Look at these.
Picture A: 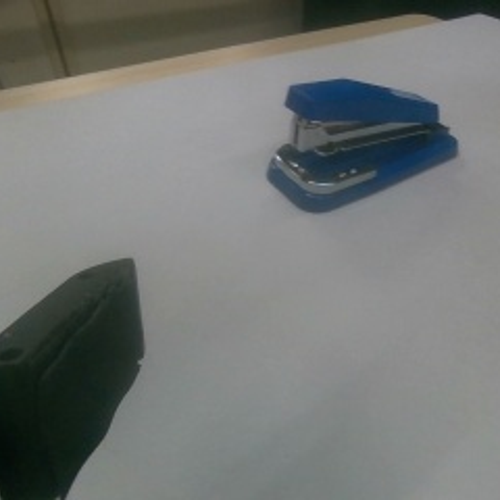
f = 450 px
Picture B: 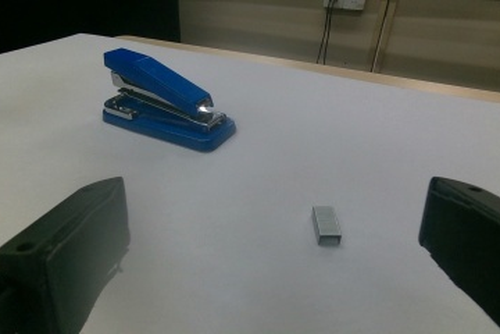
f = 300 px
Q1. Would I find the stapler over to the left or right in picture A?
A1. right

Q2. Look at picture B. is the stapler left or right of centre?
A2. left

